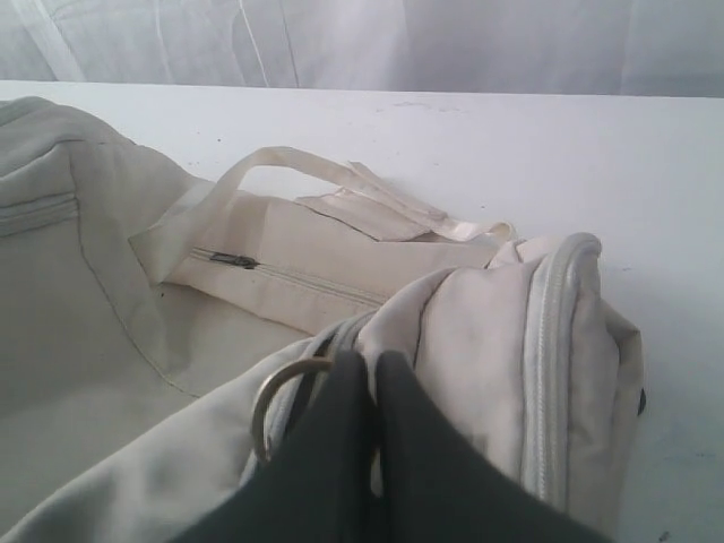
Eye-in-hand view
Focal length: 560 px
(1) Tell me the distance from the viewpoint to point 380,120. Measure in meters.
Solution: 0.650 meters, roughly.
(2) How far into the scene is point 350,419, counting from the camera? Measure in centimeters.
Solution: It's 8.9 centimeters away.
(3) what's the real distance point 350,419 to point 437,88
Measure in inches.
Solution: I'd say 27.4 inches.
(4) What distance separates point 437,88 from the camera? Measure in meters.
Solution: 0.734 meters or so.
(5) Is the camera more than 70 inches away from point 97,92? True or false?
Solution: false
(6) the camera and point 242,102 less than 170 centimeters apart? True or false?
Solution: true
